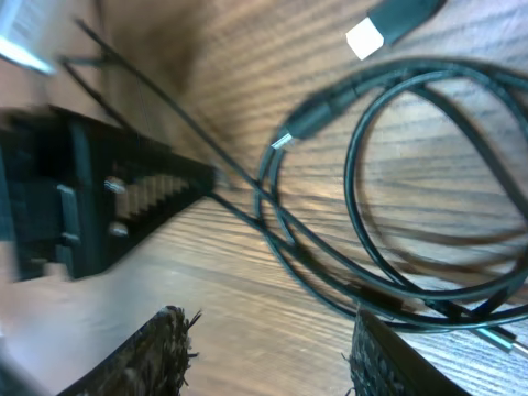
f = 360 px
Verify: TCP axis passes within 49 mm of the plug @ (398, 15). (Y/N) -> N
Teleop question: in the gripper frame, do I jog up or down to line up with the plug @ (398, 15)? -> up
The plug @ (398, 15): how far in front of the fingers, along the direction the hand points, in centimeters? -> 9.0 cm
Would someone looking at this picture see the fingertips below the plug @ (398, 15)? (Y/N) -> Y
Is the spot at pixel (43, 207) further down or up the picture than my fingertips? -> up
